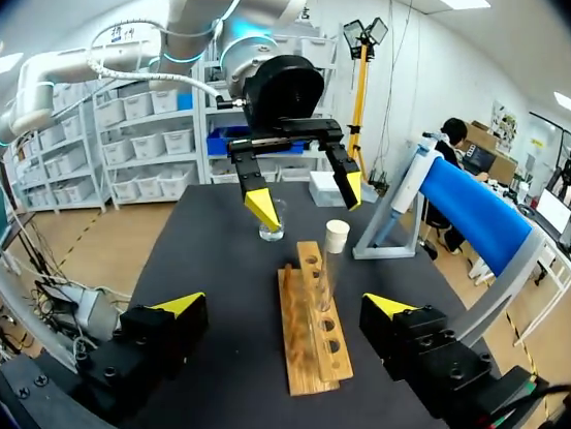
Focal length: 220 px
### Is the spot at pixel (297, 370) farther from the camera than the spot at pixel (377, 57), or is it the other way around?
The spot at pixel (377, 57).

### Determine whether the spot at pixel (329, 194) is positioned farther from the camera than the spot at pixel (314, 286). (yes/no)
Yes.

### Could you tell me how far apart the spot at pixel (390, 135) and the spot at pixel (169, 162) really are?
2.642 m.

### Please tell me the depth of the spot at pixel (289, 368) as seen from the camera.
0.249 m.

